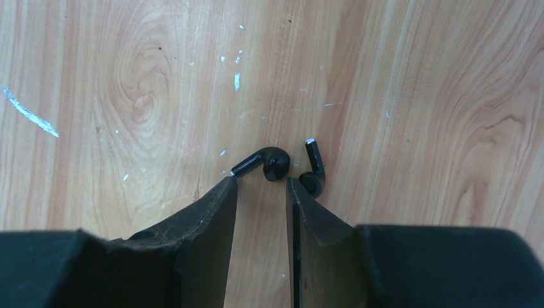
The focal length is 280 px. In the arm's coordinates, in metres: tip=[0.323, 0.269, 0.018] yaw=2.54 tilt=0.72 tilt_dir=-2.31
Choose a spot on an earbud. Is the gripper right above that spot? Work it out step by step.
Earbud: pixel (271, 156)
Going straight down, the gripper lands at: (257, 183)
Error right in the picture ≈ 0.007 m
Error up in the picture ≈ 0.016 m
Picture right, in the arm's axes = (cos(yaw), sin(yaw)) = (cos(2.54), sin(2.54)) = (-0.824, 0.566)
Picture up, in the arm's axes = (-sin(yaw), cos(yaw)) = (-0.566, -0.824)
Move = error right × picture right + error up × picture up = 0.007 × (-0.824, 0.566) + 0.016 × (-0.566, -0.824) = (-0.015, -0.009) m
Target = tip + move = (0.323, 0.269) + (-0.015, -0.009) = (0.308, 0.260) m
Length of the move = √((-0.015)² + (-0.009)²) = 0.017 m
Lined up (within 0.02 m)? 0.017 < 0.02, so yes
